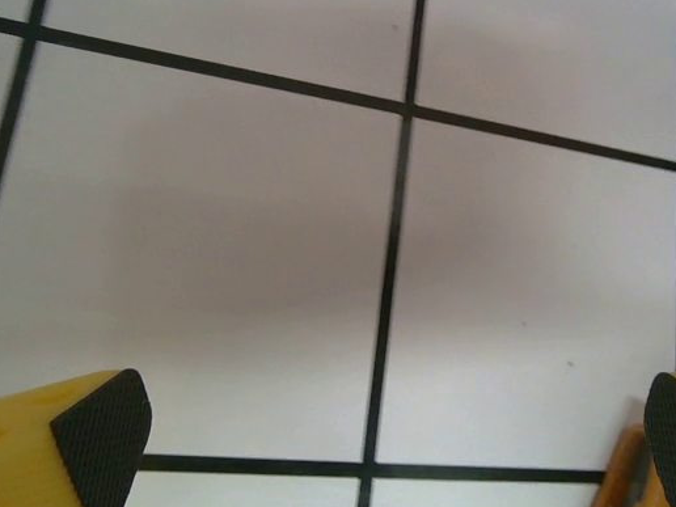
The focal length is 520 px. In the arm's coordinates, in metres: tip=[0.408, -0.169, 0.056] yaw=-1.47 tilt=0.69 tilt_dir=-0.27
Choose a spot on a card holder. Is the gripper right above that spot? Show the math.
Card holder: pixel (624, 473)
Spot straight below the gripper: (344, 365)
Gap right in the picture ~ 0.085 m
Gap up in the picture ~ -0.034 m
Picture right, in the arm's axes = (cos(yaw), sin(yaw)) = (cos(-1.47), sin(-1.47)) = (0.101, -0.995)
Picture up, in the arm's axes = (-sin(yaw), cos(yaw)) = (0.995, 0.101)
Move = gap right * picture right + gap up * picture up = 0.085 * (0.101, -0.995) + (-0.034) * (0.995, 0.101) = (-0.025, -0.088) m
Goal = tip + move = (0.408, -0.169) + (-0.025, -0.088) = (0.383, -0.257) m
Length of the move = sqrt((-0.025)**2 + (-0.088)**2) = 0.091 m
Lined up (within 0.02 m)? 0.091 >= 0.02, so no
